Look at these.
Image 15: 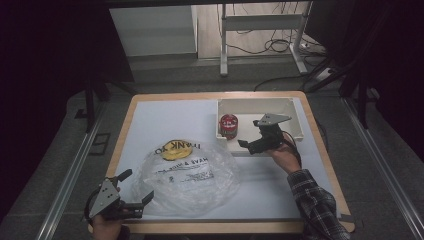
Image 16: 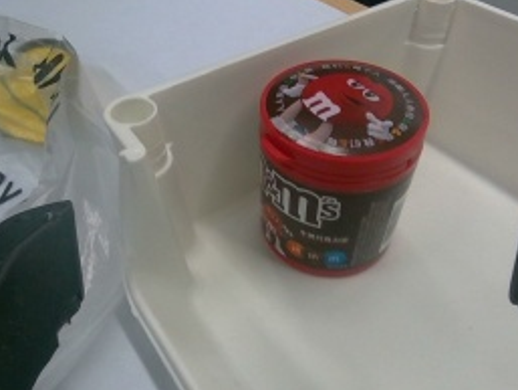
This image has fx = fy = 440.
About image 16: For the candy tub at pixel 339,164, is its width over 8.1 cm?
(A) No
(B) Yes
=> A
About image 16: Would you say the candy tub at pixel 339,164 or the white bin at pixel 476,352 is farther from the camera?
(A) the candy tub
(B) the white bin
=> B
